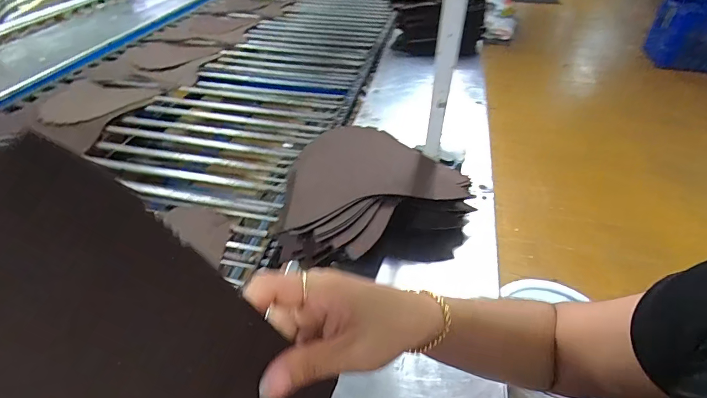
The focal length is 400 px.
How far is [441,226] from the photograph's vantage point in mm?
581

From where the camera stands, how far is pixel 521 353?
33.7 centimetres

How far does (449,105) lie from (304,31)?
593mm

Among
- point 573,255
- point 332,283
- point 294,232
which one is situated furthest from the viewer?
point 573,255

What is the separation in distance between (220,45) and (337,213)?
100.6cm

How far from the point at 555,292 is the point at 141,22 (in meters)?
1.579

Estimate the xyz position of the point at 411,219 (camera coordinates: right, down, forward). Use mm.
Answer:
(85, 29, 575)

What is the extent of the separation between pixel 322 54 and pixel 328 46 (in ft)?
0.155

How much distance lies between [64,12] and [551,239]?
81.57 inches

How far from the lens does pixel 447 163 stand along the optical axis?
732mm

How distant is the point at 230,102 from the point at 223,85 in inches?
4.84

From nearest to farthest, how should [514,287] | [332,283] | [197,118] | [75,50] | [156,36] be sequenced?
[332,283]
[197,118]
[514,287]
[75,50]
[156,36]

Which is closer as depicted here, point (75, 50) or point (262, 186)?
point (262, 186)

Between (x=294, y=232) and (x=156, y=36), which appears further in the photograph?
(x=156, y=36)

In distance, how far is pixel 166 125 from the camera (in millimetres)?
918

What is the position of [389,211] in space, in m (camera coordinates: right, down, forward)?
(0.052, 0.019, 0.569)

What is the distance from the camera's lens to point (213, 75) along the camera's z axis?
45.05 inches

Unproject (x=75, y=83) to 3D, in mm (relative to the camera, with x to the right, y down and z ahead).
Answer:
(-763, -316, 1085)

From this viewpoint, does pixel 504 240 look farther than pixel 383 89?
Yes

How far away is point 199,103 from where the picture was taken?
1.001 m

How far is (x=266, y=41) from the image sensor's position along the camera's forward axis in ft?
4.466

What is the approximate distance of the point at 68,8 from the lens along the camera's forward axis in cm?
149.2

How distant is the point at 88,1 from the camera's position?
1.564 metres
